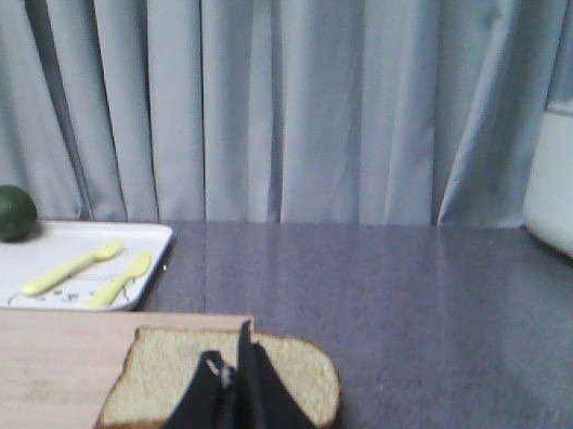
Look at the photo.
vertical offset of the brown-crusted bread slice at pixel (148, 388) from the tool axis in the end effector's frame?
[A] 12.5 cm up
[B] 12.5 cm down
[B]
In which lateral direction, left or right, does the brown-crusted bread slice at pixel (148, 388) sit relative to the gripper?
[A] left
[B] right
[A]
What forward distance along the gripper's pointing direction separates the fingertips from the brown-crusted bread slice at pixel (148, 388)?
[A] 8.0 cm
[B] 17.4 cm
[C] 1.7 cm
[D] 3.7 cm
[B]
